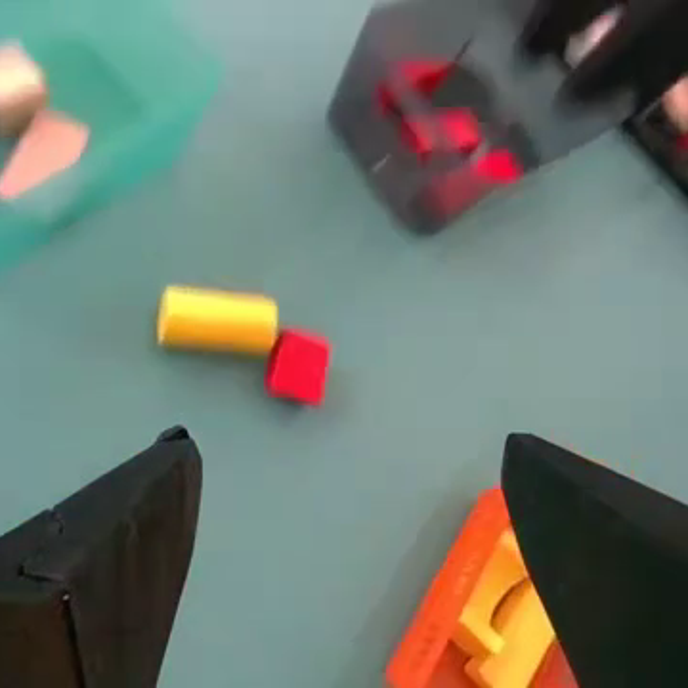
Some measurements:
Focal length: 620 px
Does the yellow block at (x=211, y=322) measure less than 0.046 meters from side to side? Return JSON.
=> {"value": true}
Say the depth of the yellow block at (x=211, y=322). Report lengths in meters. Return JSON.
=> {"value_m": 0.325}
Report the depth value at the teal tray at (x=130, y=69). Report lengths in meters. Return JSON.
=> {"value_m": 0.381}
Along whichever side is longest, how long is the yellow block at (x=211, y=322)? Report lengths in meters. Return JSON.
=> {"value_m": 0.063}
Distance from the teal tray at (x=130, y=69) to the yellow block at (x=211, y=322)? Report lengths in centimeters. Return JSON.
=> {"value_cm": 17.8}
